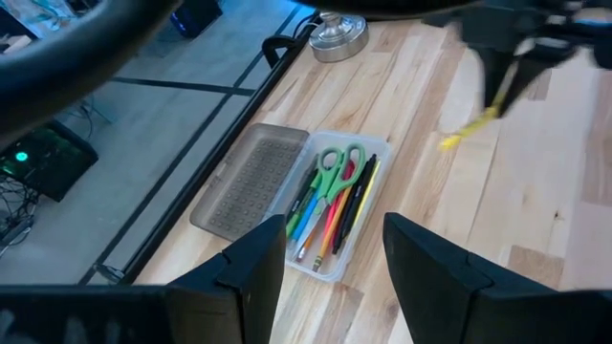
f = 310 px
**I need to know which of the spot at pixel 261,296 and the spot at pixel 229,26 is farther from the camera.**
The spot at pixel 229,26

**I need to know which of the spot at pixel 198,18 and the spot at pixel 241,286 is farther from the camera.**
The spot at pixel 198,18

**I need to know which of the spot at pixel 202,195 and the spot at pixel 509,99 is farther from the camera.**
The spot at pixel 202,195

